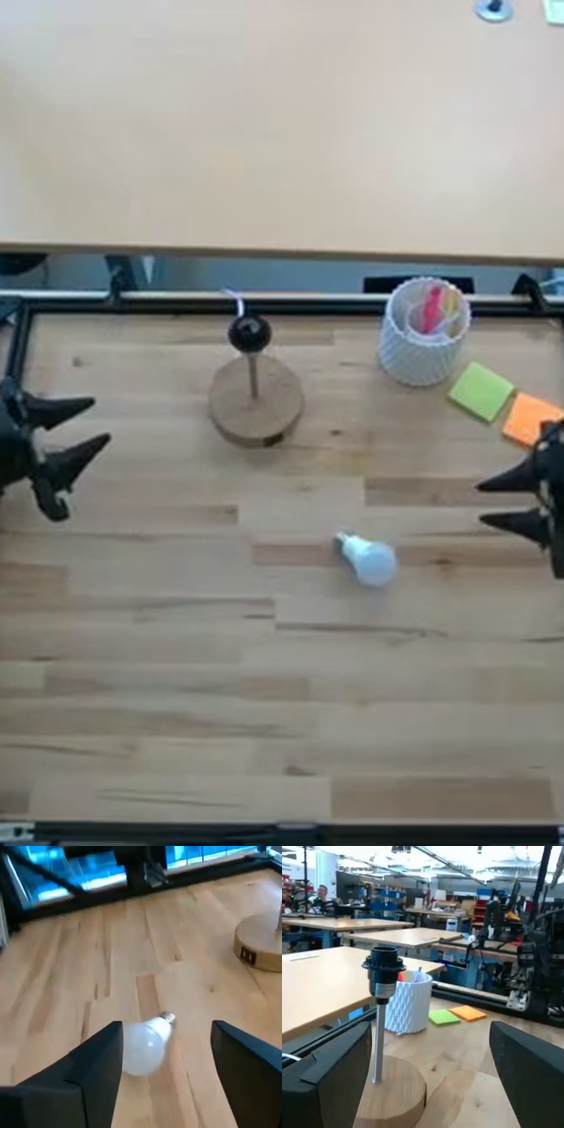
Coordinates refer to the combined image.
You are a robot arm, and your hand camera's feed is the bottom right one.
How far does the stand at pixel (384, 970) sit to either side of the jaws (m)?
0.042m to the left.
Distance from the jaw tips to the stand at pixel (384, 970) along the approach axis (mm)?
188mm.
